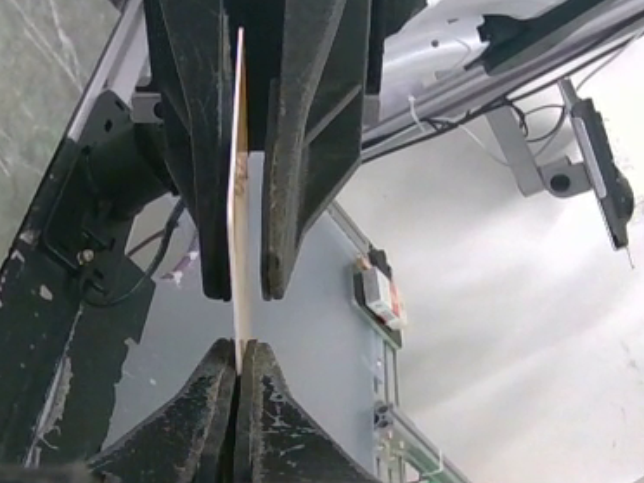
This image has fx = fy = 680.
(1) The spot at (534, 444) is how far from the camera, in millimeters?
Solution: Roughly 1828 mm
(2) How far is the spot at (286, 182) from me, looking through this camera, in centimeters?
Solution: Roughly 15.0 cm
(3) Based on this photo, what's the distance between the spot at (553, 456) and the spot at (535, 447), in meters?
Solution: Roughly 0.078 m
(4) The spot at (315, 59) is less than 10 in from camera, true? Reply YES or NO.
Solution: YES
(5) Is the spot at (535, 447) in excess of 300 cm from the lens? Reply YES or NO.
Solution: NO
